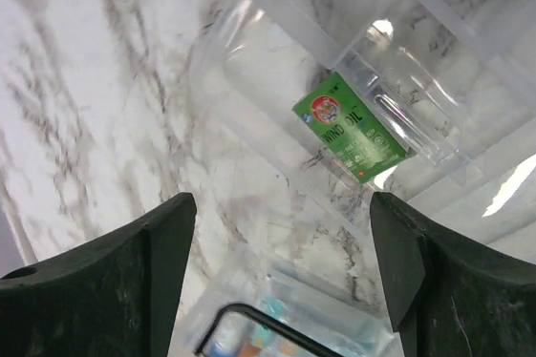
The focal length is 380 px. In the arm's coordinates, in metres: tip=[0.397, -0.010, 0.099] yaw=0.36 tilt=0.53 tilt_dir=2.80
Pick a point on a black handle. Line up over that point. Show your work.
Black handle: pixel (301, 340)
Where the gripper would land: (331, 134)
Error right in the picture ≈ 0.001 m
Error up in the picture ≈ -0.119 m
Picture right, in the arm's axes = (cos(yaw), sin(yaw)) = (cos(0.36), sin(0.36)) = (0.936, 0.352)
Picture up, in the arm's axes = (-sin(yaw), cos(yaw)) = (-0.352, 0.936)
Move = error right × picture right + error up × picture up = 0.001 × (0.936, 0.352) + (-0.119) × (-0.352, 0.936) = (0.043, -0.111) m
Goal = tip + move = (0.397, -0.010) + (0.043, -0.111) = (0.440, -0.121) m
Length of the move = √(0.043² + (-0.111)²) = 0.119 m
Lined up already (within 0.02 m)? 0.119 ≥ 0.02, so no
